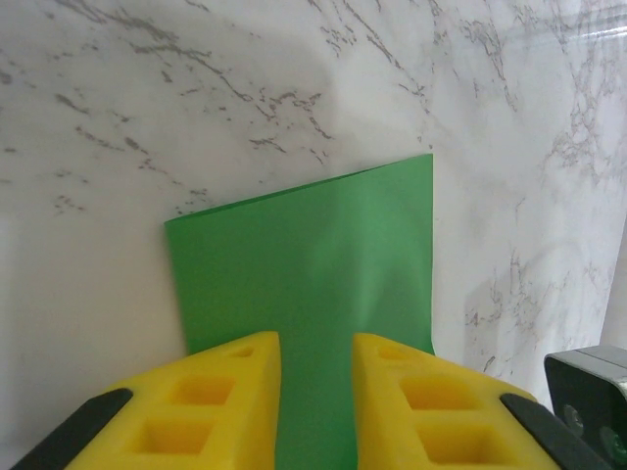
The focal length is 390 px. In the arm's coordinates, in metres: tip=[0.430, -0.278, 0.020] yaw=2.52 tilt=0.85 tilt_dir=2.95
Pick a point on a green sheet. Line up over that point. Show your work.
Green sheet: at (323, 261)
Going straight down, the gripper lands at: (297, 343)
Error right in the image ≈ 0.008 m
Error up in the image ≈ 0.021 m
Image right, in the arm's axes = (cos(yaw), sin(yaw)) = (cos(2.52), sin(2.52)) = (-0.813, 0.582)
Image up, in the arm's axes = (-sin(yaw), cos(yaw)) = (-0.582, -0.813)
Move = error right × image right + error up × image up = 0.008 × (-0.813, 0.582) + 0.021 × (-0.582, -0.813) = (-0.019, -0.012) m
Target = tip + move = (0.430, -0.278) + (-0.019, -0.012) = (0.411, -0.290) m
Length of the move = √((-0.019)² + (-0.012)²) = 0.022 m
Lined up to begin with (within 0.02 m)? 0.022 ≥ 0.02, so no
